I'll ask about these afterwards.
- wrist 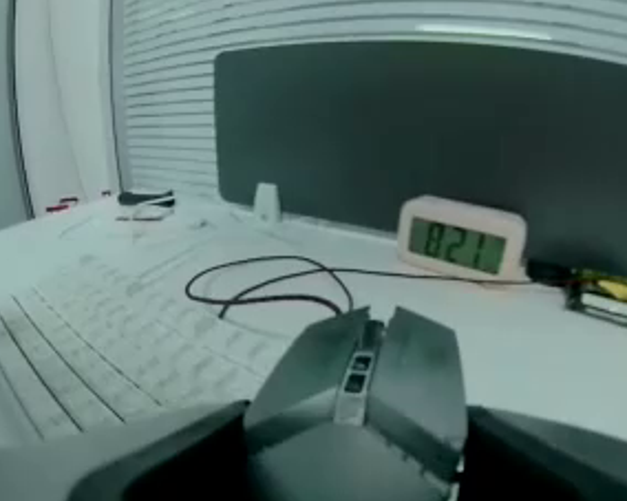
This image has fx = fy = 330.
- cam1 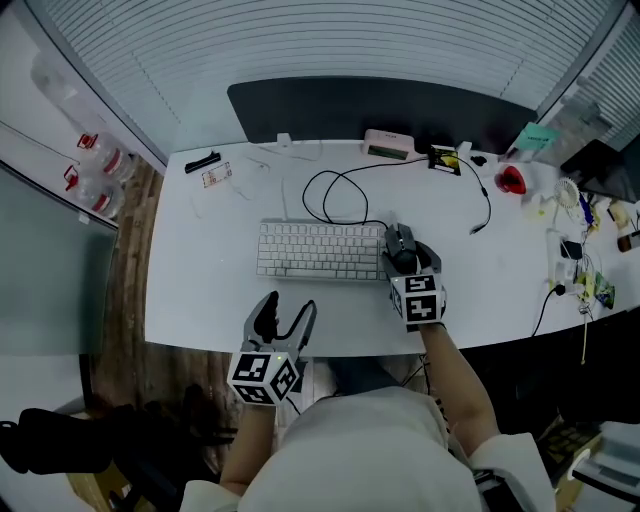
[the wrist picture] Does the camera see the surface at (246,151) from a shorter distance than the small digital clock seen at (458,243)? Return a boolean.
false
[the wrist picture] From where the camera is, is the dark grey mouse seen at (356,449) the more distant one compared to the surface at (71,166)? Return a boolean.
false
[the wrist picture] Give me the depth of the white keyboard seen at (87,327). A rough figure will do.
233 millimetres
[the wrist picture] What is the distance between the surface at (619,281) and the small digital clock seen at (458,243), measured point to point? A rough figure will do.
189 millimetres
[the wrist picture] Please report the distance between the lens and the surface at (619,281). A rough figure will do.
271 millimetres
